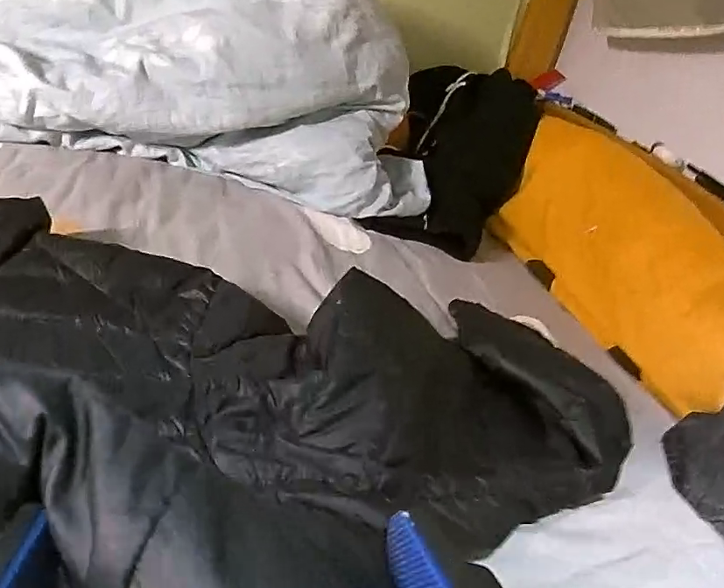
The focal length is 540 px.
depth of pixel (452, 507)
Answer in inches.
10.6 inches or so.
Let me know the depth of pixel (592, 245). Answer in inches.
Estimated at 27.5 inches.
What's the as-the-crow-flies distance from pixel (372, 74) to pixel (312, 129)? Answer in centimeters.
approx 11.3 centimeters
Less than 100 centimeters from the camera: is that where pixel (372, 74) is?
Yep.
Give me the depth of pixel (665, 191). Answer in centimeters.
It's about 64.3 centimeters away.
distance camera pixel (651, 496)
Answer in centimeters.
39.4 centimeters from the camera.
